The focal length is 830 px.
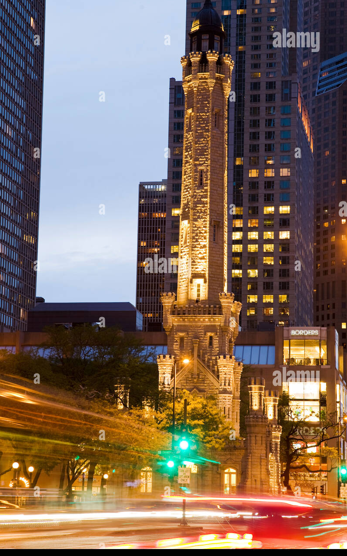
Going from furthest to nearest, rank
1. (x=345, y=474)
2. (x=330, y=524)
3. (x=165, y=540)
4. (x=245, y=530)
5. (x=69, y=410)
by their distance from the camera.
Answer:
(x=345, y=474) > (x=69, y=410) > (x=330, y=524) > (x=245, y=530) > (x=165, y=540)

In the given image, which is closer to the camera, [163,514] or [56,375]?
[163,514]

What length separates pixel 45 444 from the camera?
5882 cm

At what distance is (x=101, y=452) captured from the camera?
6293 centimetres

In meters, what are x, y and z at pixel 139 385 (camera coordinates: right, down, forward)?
(-3.21, 10.28, 79.19)

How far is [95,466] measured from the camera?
67.4 meters

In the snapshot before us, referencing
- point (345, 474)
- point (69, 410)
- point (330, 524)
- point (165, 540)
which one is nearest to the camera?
point (165, 540)

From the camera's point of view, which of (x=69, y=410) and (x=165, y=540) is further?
(x=69, y=410)

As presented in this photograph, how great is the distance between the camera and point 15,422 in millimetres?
43619

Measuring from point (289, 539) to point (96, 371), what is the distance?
162 ft

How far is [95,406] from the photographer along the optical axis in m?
65.4

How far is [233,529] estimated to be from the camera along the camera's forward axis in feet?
113

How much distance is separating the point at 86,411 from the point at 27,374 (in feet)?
57.8

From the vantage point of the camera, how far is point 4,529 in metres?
28.6

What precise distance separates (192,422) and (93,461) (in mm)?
14492

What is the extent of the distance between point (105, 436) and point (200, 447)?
16.7 metres

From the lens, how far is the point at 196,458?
257 ft

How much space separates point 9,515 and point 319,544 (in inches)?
441

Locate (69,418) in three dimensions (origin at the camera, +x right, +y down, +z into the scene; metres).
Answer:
(-7.22, 9.77, 57.57)

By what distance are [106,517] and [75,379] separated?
4121 centimetres

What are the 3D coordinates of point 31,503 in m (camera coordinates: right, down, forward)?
(-6.75, 10.73, 39.41)

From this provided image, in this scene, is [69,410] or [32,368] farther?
[32,368]

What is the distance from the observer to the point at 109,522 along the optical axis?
1432 inches
